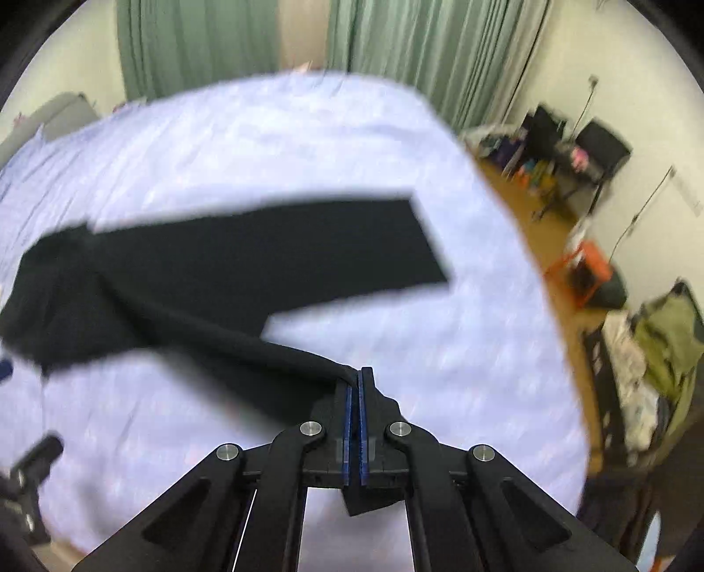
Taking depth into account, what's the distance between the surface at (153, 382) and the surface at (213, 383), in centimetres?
7.9 centimetres
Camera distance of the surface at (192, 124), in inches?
21.2 inches
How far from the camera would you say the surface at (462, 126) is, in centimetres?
182.2 centimetres
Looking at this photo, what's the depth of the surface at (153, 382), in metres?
0.232 metres
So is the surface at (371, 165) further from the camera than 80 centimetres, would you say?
no
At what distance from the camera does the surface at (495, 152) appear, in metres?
1.595 metres
